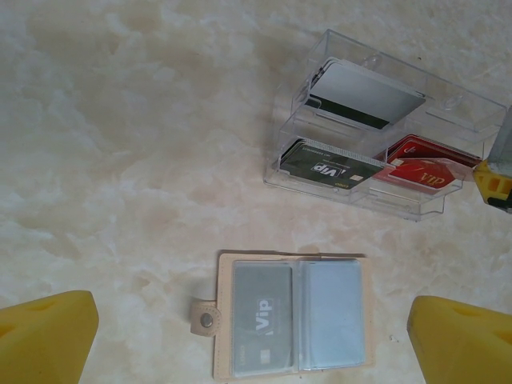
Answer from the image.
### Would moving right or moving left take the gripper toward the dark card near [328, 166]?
right

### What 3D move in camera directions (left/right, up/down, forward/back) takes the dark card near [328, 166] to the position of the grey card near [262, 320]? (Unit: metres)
0.06 to the left / 0.13 down / 0.02 back

